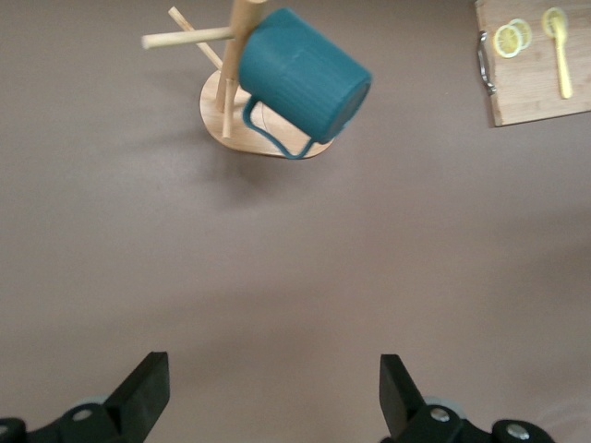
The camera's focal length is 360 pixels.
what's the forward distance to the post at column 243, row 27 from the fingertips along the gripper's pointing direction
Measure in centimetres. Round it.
It's 15 cm.
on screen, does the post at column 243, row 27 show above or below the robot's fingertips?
The post at column 243, row 27 appears above the robot's fingertips in the photo.
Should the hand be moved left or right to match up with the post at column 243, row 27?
Pretty sure it's left.
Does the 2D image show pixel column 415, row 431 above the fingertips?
No.
